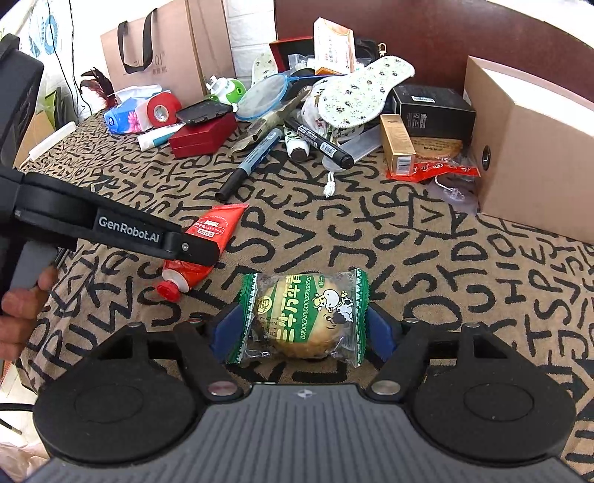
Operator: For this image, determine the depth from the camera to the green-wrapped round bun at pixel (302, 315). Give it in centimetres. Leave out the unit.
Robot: 12.8
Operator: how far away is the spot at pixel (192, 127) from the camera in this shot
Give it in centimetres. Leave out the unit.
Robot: 33.8
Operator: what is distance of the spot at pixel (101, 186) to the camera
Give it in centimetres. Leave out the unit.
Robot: 31.4
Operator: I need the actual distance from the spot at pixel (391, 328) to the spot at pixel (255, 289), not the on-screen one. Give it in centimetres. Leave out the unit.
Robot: 7.1
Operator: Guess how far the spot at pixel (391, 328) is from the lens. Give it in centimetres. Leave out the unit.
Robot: 9.9
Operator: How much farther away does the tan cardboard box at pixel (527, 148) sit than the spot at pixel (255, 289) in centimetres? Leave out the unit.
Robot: 2.9
